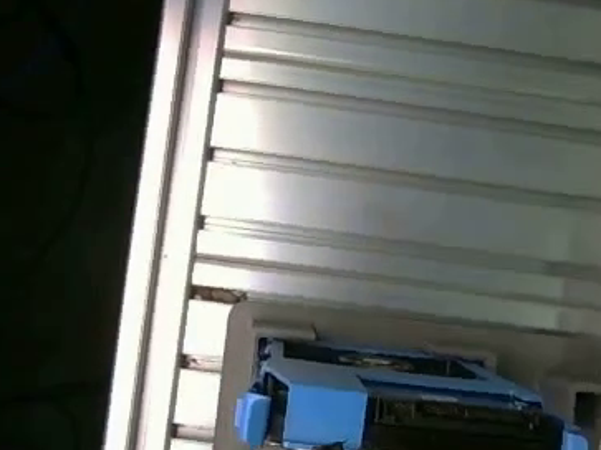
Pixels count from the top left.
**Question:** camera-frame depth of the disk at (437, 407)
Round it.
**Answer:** 22 cm

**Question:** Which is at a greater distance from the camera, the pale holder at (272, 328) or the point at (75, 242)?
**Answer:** The point at (75, 242)

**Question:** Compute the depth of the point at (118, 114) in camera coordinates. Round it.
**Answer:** 122 cm

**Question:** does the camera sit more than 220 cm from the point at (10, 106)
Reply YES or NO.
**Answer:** NO

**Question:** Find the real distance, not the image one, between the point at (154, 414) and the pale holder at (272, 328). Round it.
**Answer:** 9 cm

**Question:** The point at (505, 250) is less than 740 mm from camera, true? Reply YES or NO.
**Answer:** YES

